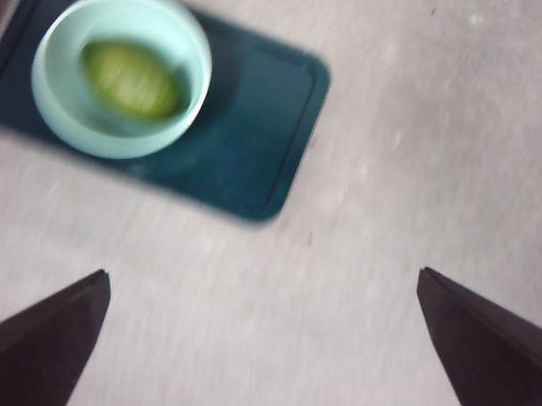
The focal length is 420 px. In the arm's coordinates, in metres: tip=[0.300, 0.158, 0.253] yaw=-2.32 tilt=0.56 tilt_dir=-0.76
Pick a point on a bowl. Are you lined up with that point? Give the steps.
Bowl: at (70, 126)
Spot straight below the gripper: (261, 270)
Gap right in the image ≈ -0.140 m
Gap up in the image ≈ 0.102 m
Image right, in the arm's axes = (cos(yaw), sin(yaw)) = (cos(-2.32), sin(-2.32)) = (-0.681, -0.732)
Image up, in the arm's axes = (-sin(yaw), cos(yaw)) = (0.732, -0.681)
Move = gap right × image right + gap up × image up = -0.140 × (-0.681, -0.732) + 0.102 × (0.732, -0.681) = (0.170, 0.033) m
Target = tip + move = (0.300, 0.158) + (0.170, 0.033) = (0.470, 0.191) m
Distance to move = √(0.170² + 0.033²) = 0.173 m
Lined up (within 0.02 m)? 0.173 ≥ 0.02, so no
